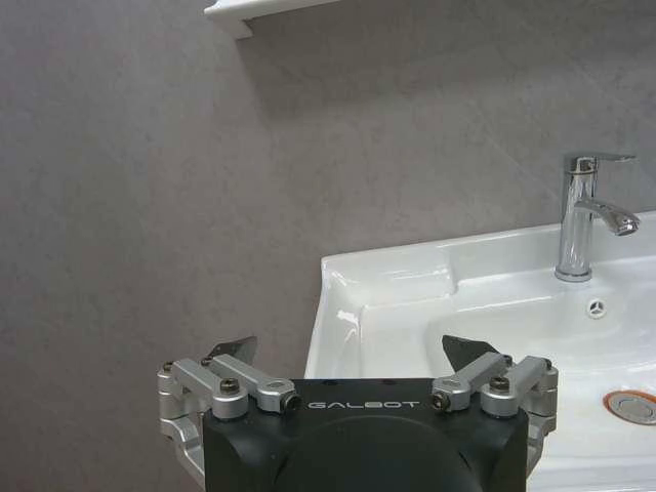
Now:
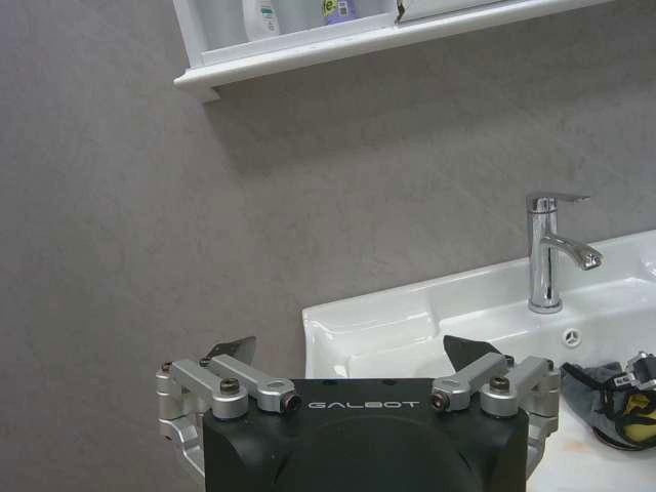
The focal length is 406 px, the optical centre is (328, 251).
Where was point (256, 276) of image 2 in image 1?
[279, 220]
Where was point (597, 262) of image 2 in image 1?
[632, 228]
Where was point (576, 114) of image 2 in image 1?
[635, 68]
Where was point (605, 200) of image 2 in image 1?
[655, 167]
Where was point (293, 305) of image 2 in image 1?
[313, 252]
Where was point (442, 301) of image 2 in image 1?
[464, 261]
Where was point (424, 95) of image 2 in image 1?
[466, 41]
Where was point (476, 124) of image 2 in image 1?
[519, 75]
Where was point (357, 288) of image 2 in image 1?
[378, 241]
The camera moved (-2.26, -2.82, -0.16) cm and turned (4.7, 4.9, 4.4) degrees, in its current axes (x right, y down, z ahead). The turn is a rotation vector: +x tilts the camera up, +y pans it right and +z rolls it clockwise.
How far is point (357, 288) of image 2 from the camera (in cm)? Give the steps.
Match in image 1: (378, 241)
Lens distortion: small
Without the rotation = (378, 241) rotated by (-4.7, -4.9, -4.4) degrees = (343, 272)
Parallax in y = 272 - 288 = -16 px
Pixels from centre = 272 - 251 = 21 px
Depth = (focal length · move down - pixels from centre · move ahead) / parallax = (406 · (-2.82) - 21 · (-0.16)) / (-16) = (-1144.92 - (-3.36)) / (-16) = -1141.56 / (-16) = 71.3 cm
